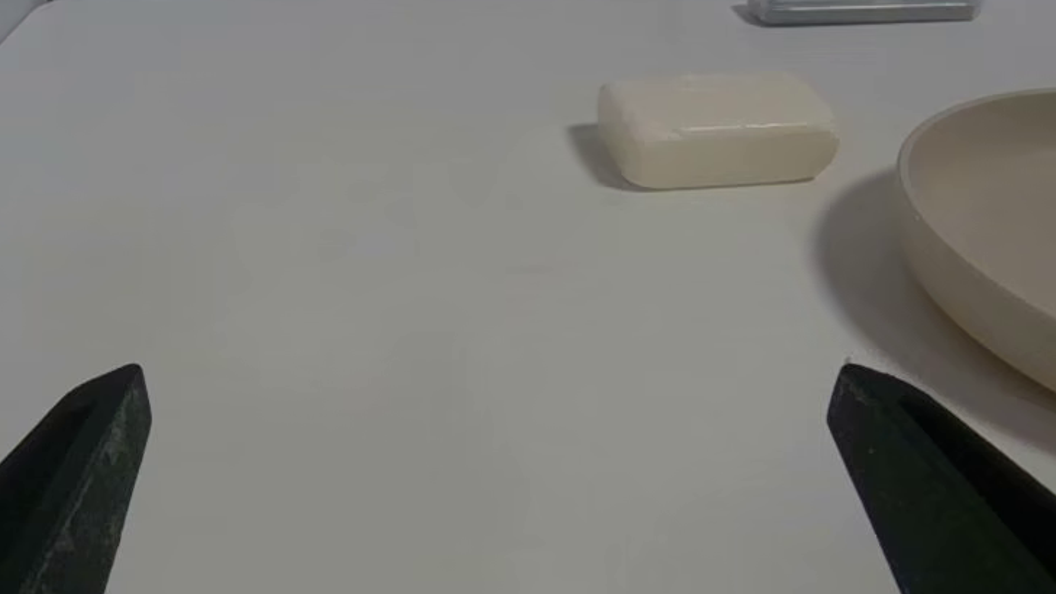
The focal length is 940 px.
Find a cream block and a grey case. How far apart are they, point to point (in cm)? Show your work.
Cream block: at (717, 129), depth: about 38.7 cm
Grey case: at (864, 2), depth: about 54.5 cm
Offset across the image: about 18.5 cm
Depth offset = 54.5 - 38.7 = 15.8 cm
Total distance = sqrt(offset across the image^2 + depth offset^2) = sqrt(18.5^2 + 15.8^2) = 24.3 cm
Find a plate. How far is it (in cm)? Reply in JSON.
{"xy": [1006, 306], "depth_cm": 28.0}
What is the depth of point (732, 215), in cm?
38.6
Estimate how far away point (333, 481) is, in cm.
28.3
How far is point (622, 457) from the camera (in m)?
0.288
